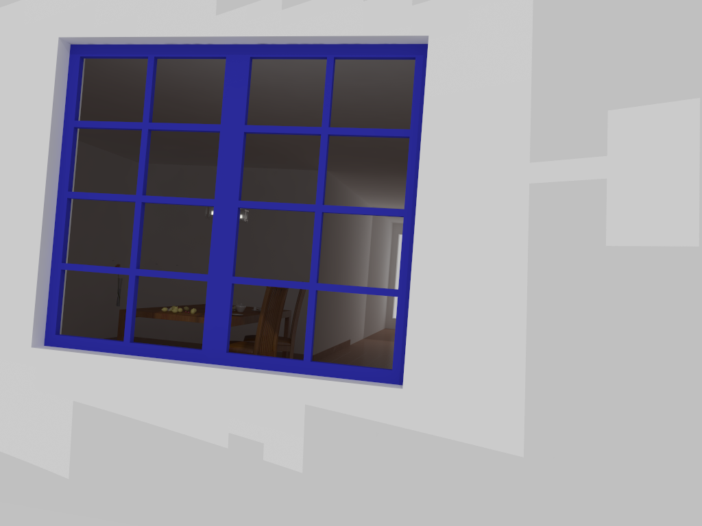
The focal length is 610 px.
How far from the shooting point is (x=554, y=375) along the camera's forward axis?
91.2 inches

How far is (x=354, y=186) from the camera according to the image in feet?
29.8

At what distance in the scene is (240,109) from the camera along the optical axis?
2.70 meters

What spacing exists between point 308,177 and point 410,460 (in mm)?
5909

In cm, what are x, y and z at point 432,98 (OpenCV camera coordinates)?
(33, -66, 245)

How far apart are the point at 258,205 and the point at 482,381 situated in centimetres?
120

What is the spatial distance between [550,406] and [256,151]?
5.34 metres

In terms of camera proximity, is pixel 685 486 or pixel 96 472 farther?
pixel 96 472

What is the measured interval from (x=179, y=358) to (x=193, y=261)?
18.7ft

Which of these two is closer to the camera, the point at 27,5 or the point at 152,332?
the point at 27,5

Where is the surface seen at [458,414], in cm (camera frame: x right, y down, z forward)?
(42, 60, 238)

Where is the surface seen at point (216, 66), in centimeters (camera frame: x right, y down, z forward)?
(-91, -133, 413)

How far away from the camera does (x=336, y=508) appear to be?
97.0 inches

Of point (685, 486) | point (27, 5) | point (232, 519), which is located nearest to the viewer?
point (685, 486)

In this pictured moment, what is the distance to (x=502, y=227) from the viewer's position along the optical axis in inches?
93.6

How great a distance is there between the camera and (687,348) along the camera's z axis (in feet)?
7.32

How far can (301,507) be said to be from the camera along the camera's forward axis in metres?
2.49

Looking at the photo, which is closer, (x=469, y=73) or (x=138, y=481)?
(x=469, y=73)

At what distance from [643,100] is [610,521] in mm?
1584

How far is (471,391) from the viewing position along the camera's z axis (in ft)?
7.80

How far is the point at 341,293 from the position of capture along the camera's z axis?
9299 millimetres

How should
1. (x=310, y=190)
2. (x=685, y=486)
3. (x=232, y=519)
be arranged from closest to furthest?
(x=685, y=486)
(x=232, y=519)
(x=310, y=190)

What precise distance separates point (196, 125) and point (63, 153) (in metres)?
0.68
